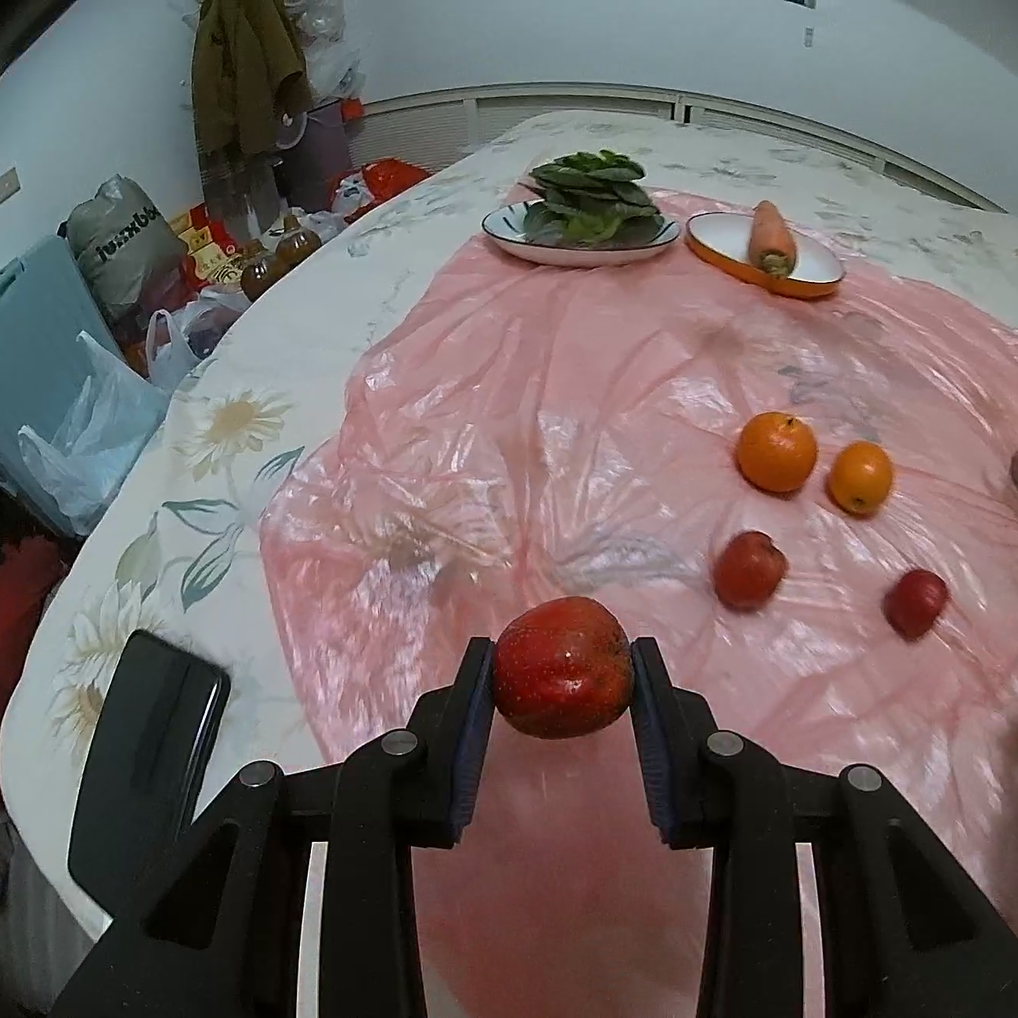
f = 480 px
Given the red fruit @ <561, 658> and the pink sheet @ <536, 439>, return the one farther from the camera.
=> The more distant is the pink sheet.
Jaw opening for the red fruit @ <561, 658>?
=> Somewhere near 3.0 centimetres.
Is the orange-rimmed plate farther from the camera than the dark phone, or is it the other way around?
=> The orange-rimmed plate lies farther out.
